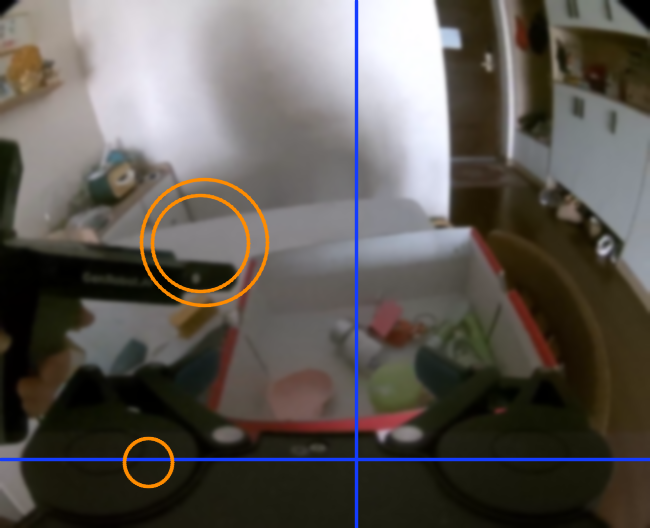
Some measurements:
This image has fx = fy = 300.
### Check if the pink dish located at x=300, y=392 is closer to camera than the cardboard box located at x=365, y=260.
Yes.

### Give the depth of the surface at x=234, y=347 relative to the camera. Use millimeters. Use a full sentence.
The camera sees the surface at x=234, y=347 at a depth of 255 mm.

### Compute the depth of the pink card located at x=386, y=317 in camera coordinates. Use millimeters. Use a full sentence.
The pink card located at x=386, y=317 has a depth from the camera of 340 mm.

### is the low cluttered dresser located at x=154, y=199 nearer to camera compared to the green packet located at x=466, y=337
No.

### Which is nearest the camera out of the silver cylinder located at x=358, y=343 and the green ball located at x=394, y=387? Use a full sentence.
Between the silver cylinder located at x=358, y=343 and the green ball located at x=394, y=387, the one more in the foreground is the green ball.

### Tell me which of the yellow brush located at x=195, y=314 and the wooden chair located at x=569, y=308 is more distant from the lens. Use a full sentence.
Measured from the camera, the farther of the yellow brush located at x=195, y=314 and the wooden chair located at x=569, y=308 is the yellow brush.

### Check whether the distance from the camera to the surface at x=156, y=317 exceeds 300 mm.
Yes.

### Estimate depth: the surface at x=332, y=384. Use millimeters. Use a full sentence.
The distance from the camera to the surface at x=332, y=384 is 293 mm.

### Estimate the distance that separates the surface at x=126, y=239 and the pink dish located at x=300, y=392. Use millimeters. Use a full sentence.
The vector from the surface at x=126, y=239 to the pink dish located at x=300, y=392 has a length of 717 mm.

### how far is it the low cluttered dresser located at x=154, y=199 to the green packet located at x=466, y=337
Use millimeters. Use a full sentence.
From the low cluttered dresser located at x=154, y=199 to the green packet located at x=466, y=337 it is 1200 mm.

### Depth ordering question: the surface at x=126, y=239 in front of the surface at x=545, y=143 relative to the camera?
Yes.

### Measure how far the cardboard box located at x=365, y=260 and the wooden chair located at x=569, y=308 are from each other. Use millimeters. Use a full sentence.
Going straight from the cardboard box located at x=365, y=260 to the wooden chair located at x=569, y=308 covers 281 mm.

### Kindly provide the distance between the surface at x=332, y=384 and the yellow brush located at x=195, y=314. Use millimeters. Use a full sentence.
Measured point to point, the surface at x=332, y=384 and the yellow brush located at x=195, y=314 are 231 mm apart.

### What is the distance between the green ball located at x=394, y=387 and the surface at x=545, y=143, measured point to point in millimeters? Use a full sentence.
Measured point to point, the green ball located at x=394, y=387 and the surface at x=545, y=143 are 2509 mm apart.

